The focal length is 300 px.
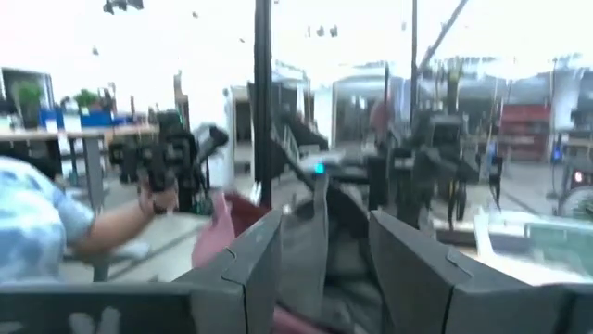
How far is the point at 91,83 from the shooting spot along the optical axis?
12.080 ft

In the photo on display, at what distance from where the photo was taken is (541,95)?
3895mm

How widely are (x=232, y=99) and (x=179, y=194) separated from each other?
12.818 feet

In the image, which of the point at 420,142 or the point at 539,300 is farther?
the point at 420,142

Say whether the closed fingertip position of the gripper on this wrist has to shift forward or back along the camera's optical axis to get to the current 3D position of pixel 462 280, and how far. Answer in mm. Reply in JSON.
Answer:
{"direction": "back", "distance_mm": 50}

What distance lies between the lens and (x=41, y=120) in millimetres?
2788

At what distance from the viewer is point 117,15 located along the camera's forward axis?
3654mm

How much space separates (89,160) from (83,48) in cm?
143.1

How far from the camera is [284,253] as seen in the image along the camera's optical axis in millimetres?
304

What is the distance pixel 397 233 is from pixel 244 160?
5242 millimetres

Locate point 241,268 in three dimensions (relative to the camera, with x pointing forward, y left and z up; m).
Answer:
(0.064, 0.012, -0.021)

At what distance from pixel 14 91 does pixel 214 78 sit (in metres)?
2.250

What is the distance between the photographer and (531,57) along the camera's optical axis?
384.2cm

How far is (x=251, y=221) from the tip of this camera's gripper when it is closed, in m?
0.349

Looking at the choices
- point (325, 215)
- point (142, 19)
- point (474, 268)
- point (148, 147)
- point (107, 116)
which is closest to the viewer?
point (474, 268)

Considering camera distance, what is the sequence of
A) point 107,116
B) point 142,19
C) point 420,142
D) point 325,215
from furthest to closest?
point 142,19, point 107,116, point 420,142, point 325,215

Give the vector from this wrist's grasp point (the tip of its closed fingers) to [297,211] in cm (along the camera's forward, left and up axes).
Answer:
(24.7, 1.0, -3.3)

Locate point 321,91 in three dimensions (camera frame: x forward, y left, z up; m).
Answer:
(4.189, -0.344, 1.073)

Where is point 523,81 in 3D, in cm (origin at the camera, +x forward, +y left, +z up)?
(393.7, -299.0, 115.5)

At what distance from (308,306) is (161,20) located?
452.1cm

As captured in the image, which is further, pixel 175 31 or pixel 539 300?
pixel 175 31

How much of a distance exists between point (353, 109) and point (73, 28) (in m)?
3.576

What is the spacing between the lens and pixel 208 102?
14.502 feet

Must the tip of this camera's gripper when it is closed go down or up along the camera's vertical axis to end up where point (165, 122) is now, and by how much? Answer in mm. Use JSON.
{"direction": "up", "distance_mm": 143}

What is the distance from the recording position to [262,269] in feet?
0.234

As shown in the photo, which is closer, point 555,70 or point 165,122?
point 165,122

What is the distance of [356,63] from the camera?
4079mm
